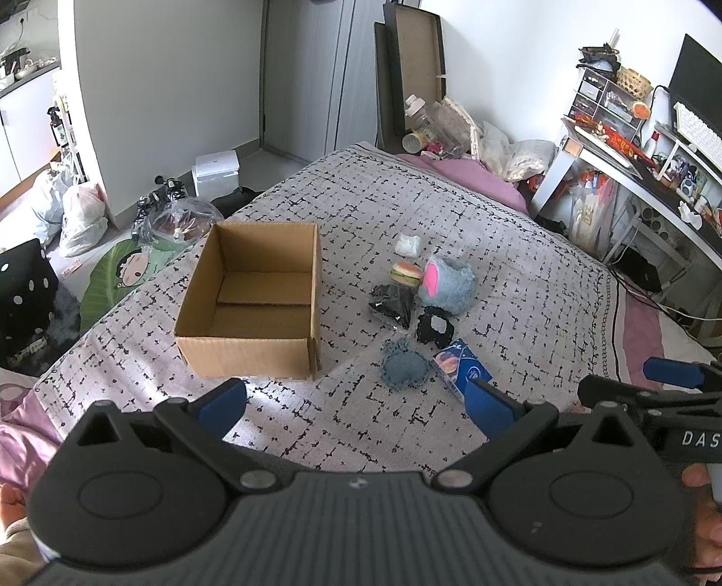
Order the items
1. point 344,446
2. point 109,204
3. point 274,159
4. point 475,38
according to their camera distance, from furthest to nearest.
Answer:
point 274,159, point 109,204, point 475,38, point 344,446

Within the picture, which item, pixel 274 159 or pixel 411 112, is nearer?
pixel 411 112

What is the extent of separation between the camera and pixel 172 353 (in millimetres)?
396

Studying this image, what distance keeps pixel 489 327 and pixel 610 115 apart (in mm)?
823

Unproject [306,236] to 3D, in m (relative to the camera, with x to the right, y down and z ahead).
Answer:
(-0.070, -0.089, 0.455)

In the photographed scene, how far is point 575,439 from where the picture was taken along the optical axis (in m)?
0.065

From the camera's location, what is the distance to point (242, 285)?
0.477 m

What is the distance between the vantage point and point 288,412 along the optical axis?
37.4 cm

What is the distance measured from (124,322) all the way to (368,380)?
357 mm

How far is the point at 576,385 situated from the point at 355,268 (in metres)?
0.395

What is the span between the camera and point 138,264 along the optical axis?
3.419 feet

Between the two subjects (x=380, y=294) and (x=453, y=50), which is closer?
(x=380, y=294)

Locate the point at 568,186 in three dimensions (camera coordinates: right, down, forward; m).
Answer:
(0.685, -0.373, 0.885)

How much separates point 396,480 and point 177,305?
18.44 inches

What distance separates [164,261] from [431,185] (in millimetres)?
935

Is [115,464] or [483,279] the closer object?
[115,464]

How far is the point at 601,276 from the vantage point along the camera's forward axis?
1.975 ft

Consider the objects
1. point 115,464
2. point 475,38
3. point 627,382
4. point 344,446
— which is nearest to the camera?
point 115,464

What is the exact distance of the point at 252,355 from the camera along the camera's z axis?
0.335m

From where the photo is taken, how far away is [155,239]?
105.3 centimetres

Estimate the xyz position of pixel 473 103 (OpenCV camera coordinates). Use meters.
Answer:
(0.413, -0.704, 0.992)

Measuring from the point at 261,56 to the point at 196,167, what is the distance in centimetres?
65.6

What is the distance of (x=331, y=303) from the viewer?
48.4 cm
